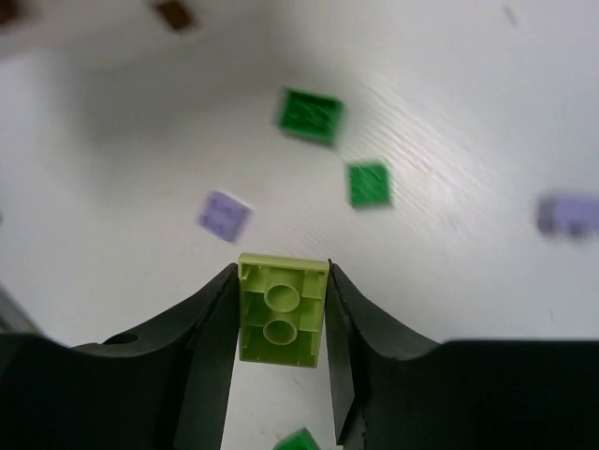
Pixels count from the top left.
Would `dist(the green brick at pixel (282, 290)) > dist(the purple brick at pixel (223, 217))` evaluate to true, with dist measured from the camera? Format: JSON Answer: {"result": "no"}
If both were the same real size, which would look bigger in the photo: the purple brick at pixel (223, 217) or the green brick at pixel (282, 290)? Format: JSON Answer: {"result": "the green brick"}
